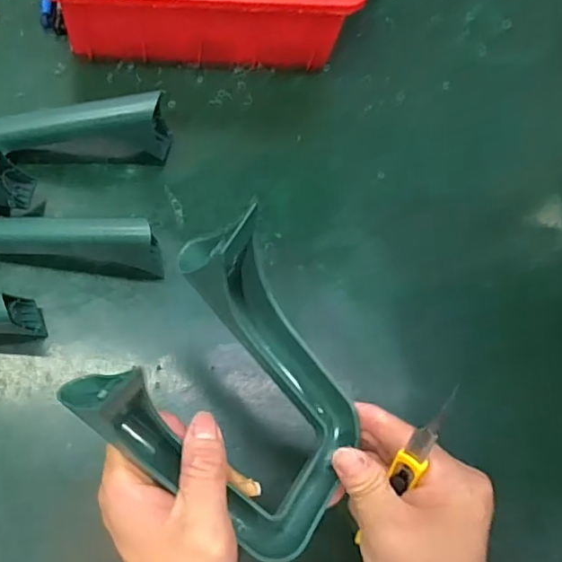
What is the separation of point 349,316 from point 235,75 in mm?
232

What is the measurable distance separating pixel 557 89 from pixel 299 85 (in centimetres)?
22.0

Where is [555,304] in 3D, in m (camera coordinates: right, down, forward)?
(0.209, 0.027, 0.479)

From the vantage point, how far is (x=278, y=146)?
487 mm

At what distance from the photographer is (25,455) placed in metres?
0.36

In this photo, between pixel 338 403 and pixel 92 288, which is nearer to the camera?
pixel 338 403

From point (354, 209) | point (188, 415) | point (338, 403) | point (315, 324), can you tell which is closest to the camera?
point (338, 403)

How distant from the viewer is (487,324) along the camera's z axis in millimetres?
464

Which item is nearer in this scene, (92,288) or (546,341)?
(92,288)

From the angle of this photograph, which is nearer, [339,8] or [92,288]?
[92,288]

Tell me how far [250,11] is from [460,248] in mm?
246

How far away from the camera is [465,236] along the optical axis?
1.598 feet

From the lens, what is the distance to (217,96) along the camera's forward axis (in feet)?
1.62

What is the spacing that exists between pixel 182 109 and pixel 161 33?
0.06m

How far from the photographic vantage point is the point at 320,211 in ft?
1.56

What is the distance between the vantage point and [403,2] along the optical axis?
557 mm

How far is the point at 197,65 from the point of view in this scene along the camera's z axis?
500 mm

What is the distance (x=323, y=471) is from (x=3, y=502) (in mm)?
234

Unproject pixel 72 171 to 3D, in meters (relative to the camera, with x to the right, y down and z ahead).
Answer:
(-0.179, -0.091, 0.450)

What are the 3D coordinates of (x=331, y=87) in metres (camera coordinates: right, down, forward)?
(0.034, -0.157, 0.515)

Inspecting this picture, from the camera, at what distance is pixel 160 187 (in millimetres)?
454

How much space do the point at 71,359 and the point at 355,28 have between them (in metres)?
0.38

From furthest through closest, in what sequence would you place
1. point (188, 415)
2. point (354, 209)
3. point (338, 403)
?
point (354, 209), point (188, 415), point (338, 403)
